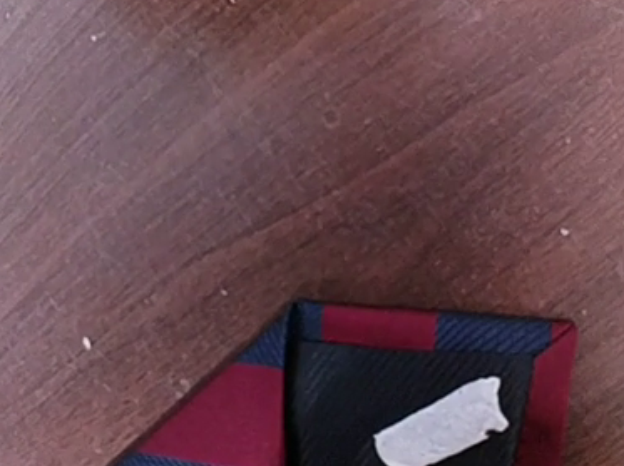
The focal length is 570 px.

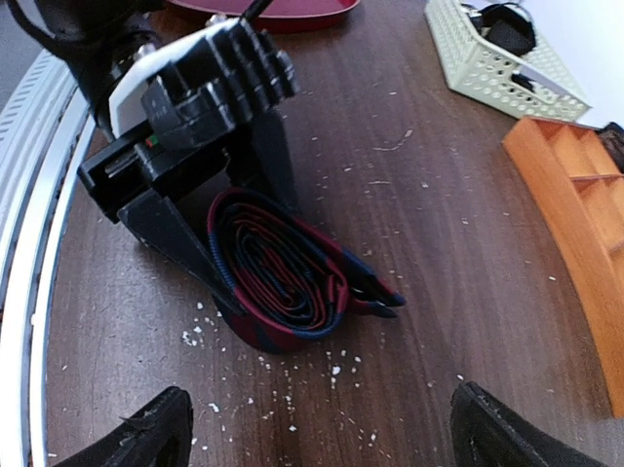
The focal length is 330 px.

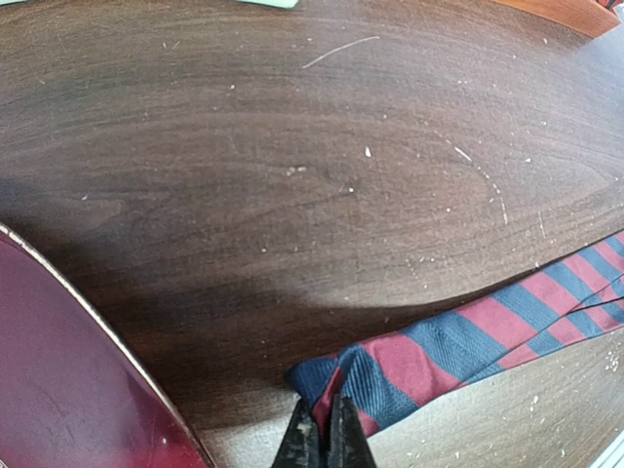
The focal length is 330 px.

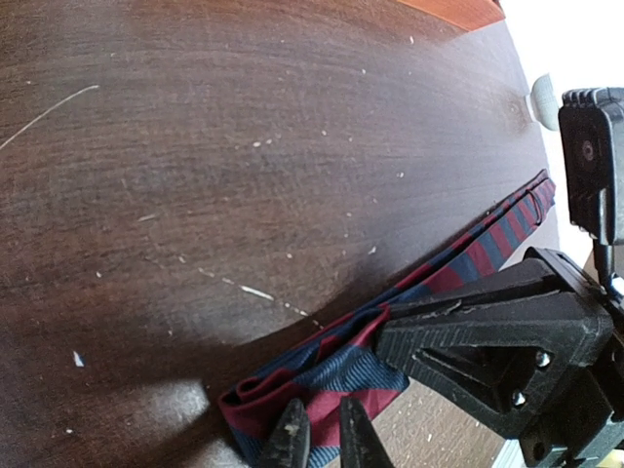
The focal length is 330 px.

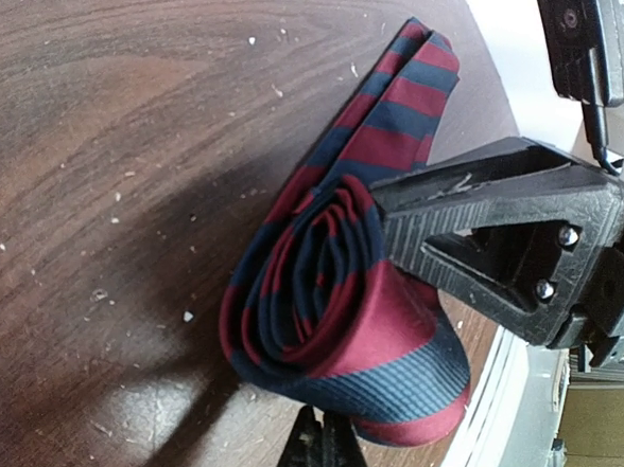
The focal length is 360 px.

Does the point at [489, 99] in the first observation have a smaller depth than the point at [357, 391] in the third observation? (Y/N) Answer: Y
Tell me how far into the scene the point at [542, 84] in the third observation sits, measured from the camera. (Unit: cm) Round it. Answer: 20 cm
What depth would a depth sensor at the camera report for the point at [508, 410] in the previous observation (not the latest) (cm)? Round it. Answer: 10 cm
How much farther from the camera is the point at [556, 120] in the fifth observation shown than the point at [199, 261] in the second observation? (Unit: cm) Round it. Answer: 30 cm
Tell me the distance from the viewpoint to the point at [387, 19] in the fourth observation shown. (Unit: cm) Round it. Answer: 18 cm
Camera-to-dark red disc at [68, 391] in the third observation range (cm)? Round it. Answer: 10 cm
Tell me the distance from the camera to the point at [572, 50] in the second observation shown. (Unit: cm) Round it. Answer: 46 cm
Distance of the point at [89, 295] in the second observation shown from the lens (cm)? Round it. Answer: 17 cm
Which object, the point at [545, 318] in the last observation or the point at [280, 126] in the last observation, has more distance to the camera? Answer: the point at [280, 126] in the last observation
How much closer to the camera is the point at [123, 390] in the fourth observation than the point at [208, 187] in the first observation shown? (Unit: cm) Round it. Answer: 4 cm
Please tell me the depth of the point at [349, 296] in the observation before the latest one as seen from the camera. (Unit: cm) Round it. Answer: 13 cm
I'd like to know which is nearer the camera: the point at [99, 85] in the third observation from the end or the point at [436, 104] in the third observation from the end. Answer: the point at [99, 85] in the third observation from the end
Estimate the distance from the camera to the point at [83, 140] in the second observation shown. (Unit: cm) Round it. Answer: 23 cm
